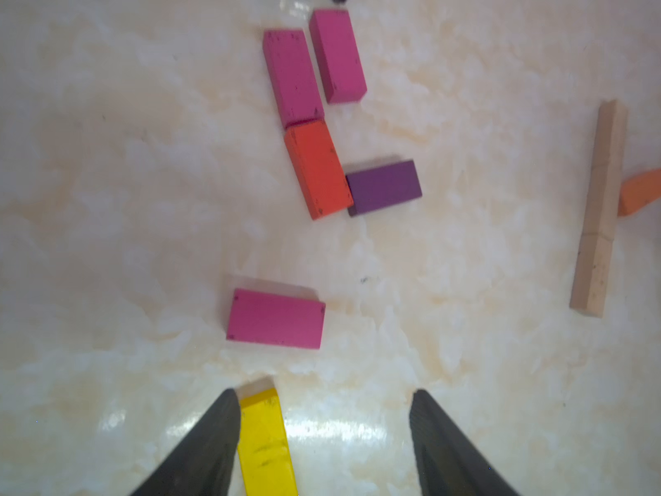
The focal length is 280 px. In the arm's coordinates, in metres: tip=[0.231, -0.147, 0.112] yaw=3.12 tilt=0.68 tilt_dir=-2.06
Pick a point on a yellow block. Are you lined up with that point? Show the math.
Yellow block: at (263, 448)
Going straight down, the gripper lands at: (278, 348)
Error right in the image ≈ -0.007 m
Error up in the image ≈ -0.056 m
Image right, in the arm's axes = (cos(yaw), sin(yaw)) = (cos(3.12), sin(3.12)) = (-1.000, 0.022)
Image up, in the arm's axes = (-sin(yaw), cos(yaw)) = (-0.022, -1.000)
Move = error right × image right + error up × image up = -0.007 × (-1.000, 0.022) + (-0.056) × (-0.022, -1.000) = (0.008, 0.056) m
Target = tip + move = (0.231, -0.147) + (0.008, 0.056) = (0.239, -0.091) m
Length of the move = √(0.008² + 0.056²) = 0.057 m
Lined up (within 0.02 m)? 0.057 ≥ 0.02, so no
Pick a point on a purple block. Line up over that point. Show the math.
Purple block: at (384, 187)
Going straight down, the gripper lands at: (278, 348)
Error right in the image ≈ 0.077 m
Error up in the image ≈ 0.106 m
Image right, in the arm's axes = (cos(yaw), sin(yaw)) = (cos(3.12), sin(3.12)) = (-1.000, 0.022)
Image up, in the arm's axes = (-sin(yaw), cos(yaw)) = (-0.022, -1.000)
Move = error right × image right + error up × image up = 0.077 × (-1.000, 0.022) + 0.106 × (-0.022, -1.000) = (-0.079, -0.104) m
Target = tip + move = (0.231, -0.147) + (-0.079, -0.104) = (0.152, -0.251) m
Length of the move = √((-0.079)² + (-0.104)²) = 0.131 m
Lined up before the move (within 0.02 m)? 0.131 ≥ 0.02, so no
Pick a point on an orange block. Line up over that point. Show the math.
Orange block: at (307, 138)
Going straight down, the gripper lands at: (278, 348)
Error right in the image ≈ 0.016 m
Error up in the image ≈ 0.131 m
Image right, in the arm's axes = (cos(yaw), sin(yaw)) = (cos(3.12), sin(3.12)) = (-1.000, 0.022)
Image up, in the arm's axes = (-sin(yaw), cos(yaw)) = (-0.022, -1.000)
Move = error right × image right + error up × image up = 0.016 × (-1.000, 0.022) + 0.131 × (-0.022, -1.000) = (-0.019, -0.131) m
Target = tip + move = (0.231, -0.147) + (-0.019, -0.131) = (0.212, -0.278) m
Length of the move = √((-0.019)² + (-0.131)²) = 0.132 m
Lined up before the move (within 0.02 m)? 0.132 ≥ 0.02, so no
